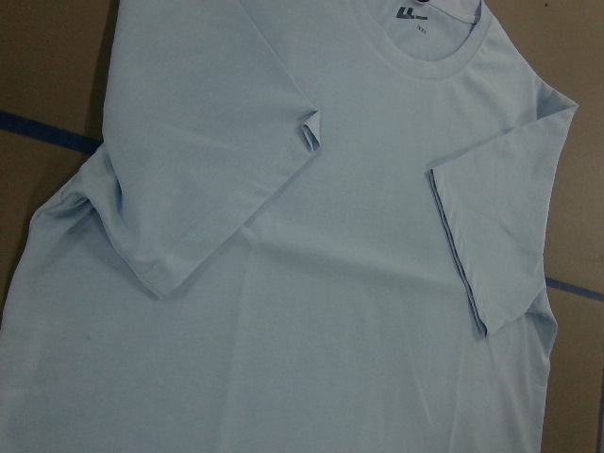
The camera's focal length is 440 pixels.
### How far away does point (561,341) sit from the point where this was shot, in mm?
513 millimetres

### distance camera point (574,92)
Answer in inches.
21.6 inches

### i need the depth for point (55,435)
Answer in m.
0.246 metres

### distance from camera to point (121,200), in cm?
26.5 centimetres

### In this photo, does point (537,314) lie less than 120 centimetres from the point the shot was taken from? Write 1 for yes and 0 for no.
1

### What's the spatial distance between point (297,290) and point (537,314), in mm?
311 millimetres

